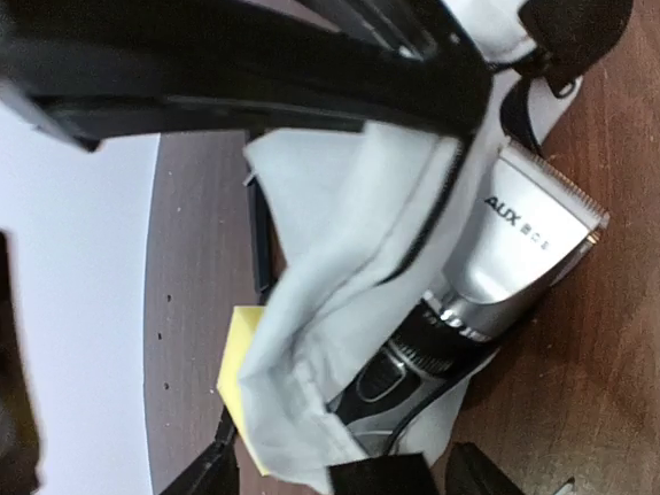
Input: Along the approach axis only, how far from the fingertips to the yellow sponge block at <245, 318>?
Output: 13.4cm
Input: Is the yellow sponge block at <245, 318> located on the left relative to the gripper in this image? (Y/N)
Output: Y
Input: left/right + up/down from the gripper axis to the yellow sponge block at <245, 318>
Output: 6.0cm left; 3.9cm down
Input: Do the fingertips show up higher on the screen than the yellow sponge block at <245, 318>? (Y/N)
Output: N
